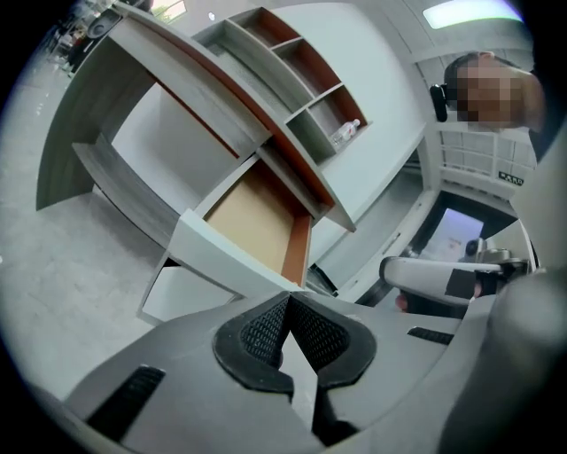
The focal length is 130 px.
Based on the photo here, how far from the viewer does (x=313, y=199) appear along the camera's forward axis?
30.6cm

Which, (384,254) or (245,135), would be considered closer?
(245,135)

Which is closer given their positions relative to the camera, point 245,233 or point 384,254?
point 245,233

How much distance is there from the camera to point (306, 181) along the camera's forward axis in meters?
0.278

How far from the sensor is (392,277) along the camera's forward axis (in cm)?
8.4

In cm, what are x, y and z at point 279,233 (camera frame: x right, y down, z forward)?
(-1.6, 1.7, 28.1)

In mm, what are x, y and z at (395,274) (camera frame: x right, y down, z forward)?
(83, 37, 82)

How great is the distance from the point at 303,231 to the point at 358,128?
67.6cm

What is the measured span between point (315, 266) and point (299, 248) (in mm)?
1885

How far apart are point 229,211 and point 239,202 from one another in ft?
0.090

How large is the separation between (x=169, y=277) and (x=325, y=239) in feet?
2.741

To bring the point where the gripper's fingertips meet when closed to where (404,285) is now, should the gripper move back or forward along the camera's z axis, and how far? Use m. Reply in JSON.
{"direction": "back", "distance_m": 0.035}

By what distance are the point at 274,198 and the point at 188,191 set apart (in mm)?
469

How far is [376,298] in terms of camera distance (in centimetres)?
138.9

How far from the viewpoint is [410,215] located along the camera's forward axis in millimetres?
1328

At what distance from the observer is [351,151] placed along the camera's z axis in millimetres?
694

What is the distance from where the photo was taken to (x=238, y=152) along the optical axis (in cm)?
21.5

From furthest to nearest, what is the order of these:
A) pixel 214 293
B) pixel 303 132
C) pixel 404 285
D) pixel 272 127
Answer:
pixel 303 132, pixel 214 293, pixel 272 127, pixel 404 285

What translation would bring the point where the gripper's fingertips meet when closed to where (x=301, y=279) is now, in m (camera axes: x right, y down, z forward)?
(0.016, 0.035, 0.098)

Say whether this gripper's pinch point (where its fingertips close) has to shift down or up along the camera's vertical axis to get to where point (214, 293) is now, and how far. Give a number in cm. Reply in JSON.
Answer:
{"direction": "down", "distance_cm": 12.9}

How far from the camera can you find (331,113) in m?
0.566

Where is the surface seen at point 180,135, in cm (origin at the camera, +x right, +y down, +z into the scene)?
(-44.6, -37.9, 40.9)

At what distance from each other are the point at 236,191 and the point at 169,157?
1.682 ft

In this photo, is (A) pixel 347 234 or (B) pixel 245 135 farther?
(A) pixel 347 234

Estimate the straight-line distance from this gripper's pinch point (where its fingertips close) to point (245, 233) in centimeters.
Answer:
13.6

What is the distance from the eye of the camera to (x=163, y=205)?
380 millimetres

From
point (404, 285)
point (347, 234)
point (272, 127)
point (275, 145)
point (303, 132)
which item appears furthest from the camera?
point (347, 234)
